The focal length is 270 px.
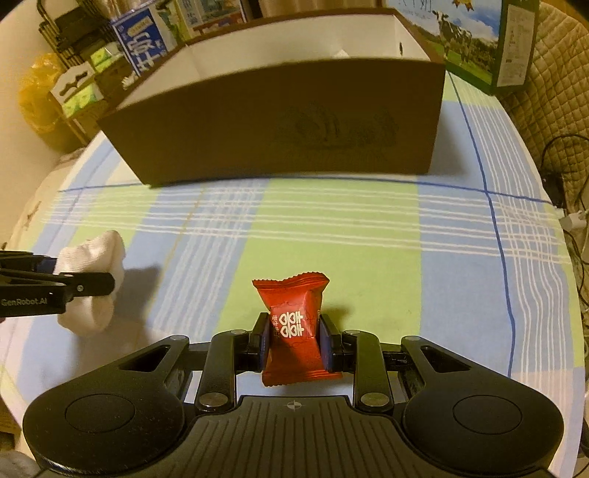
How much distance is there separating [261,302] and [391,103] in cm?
18.4

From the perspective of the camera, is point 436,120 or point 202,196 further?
point 202,196

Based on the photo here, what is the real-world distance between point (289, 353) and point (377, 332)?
0.259 ft

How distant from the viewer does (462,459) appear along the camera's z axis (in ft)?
0.11

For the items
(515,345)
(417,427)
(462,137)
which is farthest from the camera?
(462,137)

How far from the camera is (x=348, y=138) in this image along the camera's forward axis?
0.22 m

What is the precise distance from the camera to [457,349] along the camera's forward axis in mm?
157

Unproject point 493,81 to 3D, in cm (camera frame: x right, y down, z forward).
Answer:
(30.2, -26.1, 27.1)

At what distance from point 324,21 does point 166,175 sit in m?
0.31

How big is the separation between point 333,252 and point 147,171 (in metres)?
0.24

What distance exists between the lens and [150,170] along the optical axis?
0.29 meters

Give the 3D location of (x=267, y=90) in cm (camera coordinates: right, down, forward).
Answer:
(-2.1, -12.7, 18.7)

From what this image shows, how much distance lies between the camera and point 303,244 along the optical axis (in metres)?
0.23

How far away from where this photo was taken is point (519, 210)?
19.8cm

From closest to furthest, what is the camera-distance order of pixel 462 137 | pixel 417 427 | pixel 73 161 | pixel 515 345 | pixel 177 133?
pixel 417 427 < pixel 515 345 < pixel 177 133 < pixel 462 137 < pixel 73 161

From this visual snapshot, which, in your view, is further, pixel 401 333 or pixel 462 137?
pixel 462 137

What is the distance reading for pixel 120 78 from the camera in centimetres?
89.9

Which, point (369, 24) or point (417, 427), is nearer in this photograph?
point (417, 427)

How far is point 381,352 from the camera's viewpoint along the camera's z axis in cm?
8.0

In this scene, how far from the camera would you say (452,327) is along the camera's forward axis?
0.17 meters

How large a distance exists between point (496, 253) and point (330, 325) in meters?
0.17

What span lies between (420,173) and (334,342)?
0.675 ft

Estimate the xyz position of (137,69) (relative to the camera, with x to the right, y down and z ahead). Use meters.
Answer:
(-0.357, -0.420, 0.444)
